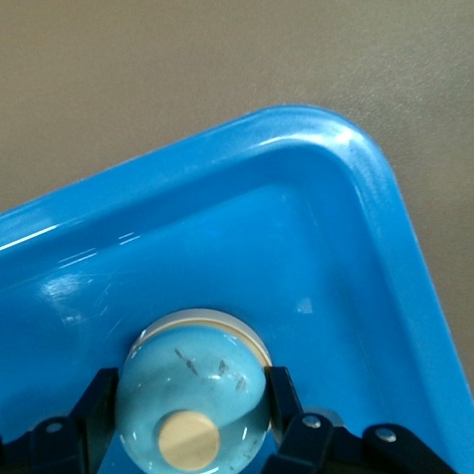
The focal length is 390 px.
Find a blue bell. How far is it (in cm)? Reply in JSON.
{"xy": [191, 397], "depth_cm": 12.5}
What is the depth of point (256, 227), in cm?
16.1
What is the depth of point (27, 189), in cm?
16.5
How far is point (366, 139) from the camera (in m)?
0.13
